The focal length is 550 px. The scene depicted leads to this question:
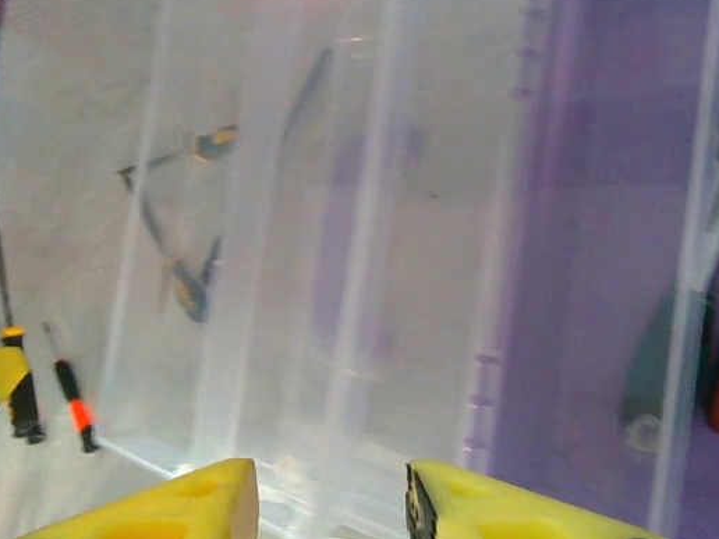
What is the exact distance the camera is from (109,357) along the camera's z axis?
17.24 inches

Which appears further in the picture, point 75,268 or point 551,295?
point 75,268

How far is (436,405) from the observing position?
28.3 centimetres

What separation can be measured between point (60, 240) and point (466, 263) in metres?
0.41

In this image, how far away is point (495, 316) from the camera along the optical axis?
274 millimetres

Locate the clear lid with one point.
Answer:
[301, 224]

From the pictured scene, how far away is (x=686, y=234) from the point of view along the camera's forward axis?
0.775 ft

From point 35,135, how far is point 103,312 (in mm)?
249

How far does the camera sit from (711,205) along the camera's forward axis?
23.3 centimetres

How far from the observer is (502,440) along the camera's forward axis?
0.26 metres

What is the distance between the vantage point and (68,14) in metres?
0.56

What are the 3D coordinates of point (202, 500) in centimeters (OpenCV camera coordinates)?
(-2.1, 3.2, 7.2)

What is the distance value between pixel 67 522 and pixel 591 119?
0.27 m

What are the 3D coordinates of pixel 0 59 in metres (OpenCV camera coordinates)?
(-0.440, -0.259, 0.643)

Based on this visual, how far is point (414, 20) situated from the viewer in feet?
1.06

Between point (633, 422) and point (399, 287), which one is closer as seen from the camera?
point (633, 422)

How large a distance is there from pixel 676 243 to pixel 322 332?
0.19 meters

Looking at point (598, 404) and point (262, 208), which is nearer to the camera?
point (598, 404)
